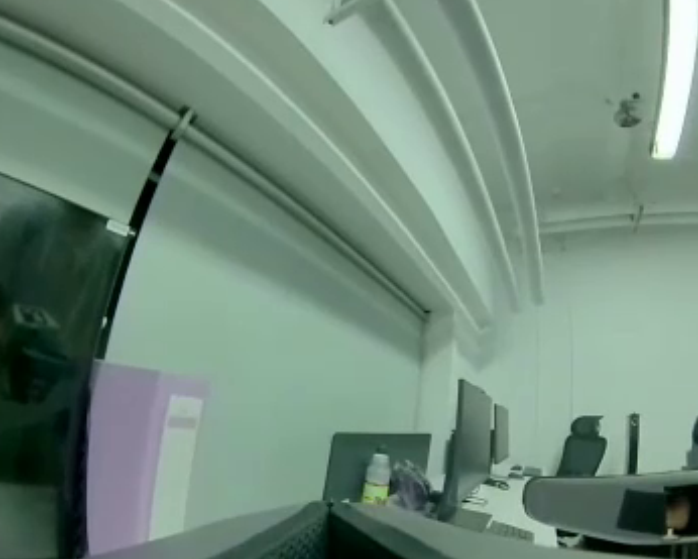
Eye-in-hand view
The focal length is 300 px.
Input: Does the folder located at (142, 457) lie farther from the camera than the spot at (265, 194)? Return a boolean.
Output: false
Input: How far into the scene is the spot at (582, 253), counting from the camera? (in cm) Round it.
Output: 257 centimeters
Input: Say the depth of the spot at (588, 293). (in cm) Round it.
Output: 240 centimeters
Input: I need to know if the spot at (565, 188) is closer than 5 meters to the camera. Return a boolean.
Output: true
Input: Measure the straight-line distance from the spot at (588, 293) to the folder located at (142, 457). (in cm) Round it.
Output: 320 centimeters
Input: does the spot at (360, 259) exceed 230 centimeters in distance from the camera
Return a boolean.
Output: false
